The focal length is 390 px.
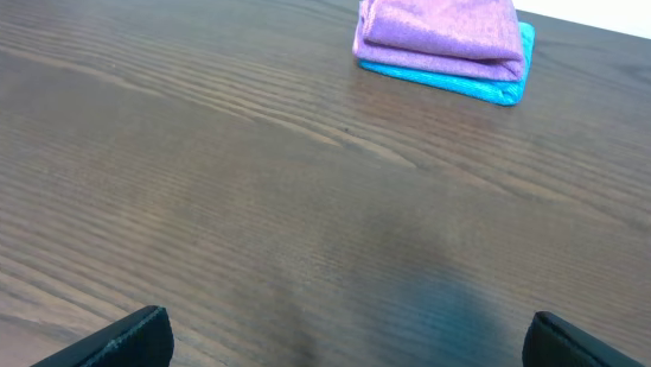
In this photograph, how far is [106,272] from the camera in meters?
0.230

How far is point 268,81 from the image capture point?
365 millimetres

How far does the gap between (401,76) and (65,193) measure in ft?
0.948

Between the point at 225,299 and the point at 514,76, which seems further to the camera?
the point at 514,76

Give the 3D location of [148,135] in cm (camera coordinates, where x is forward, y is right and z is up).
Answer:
(31.0, -13.8, 3.7)

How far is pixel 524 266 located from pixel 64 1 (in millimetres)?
533

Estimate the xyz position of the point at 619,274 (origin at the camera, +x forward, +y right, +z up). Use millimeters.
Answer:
(240, 194, -60)

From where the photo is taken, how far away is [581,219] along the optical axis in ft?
0.886

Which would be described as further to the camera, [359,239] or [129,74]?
[129,74]

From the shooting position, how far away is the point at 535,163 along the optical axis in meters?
0.308

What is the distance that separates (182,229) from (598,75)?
0.444 meters

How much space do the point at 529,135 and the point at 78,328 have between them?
35.5 cm

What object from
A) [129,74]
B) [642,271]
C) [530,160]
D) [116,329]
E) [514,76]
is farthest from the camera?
[129,74]

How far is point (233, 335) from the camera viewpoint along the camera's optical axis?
0.208m

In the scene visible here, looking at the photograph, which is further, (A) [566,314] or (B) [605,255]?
(B) [605,255]

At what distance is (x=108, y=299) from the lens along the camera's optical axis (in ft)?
0.720

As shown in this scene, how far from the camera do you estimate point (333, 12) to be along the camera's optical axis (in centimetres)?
46.6

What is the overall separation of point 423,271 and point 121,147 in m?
0.239

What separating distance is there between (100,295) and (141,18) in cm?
32.9

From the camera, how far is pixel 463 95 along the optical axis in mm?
366

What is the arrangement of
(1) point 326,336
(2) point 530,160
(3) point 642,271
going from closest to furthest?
(1) point 326,336 → (3) point 642,271 → (2) point 530,160

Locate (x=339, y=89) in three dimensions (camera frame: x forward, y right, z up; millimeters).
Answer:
(362, 14, 87)

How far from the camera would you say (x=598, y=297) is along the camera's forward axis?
22.9 cm
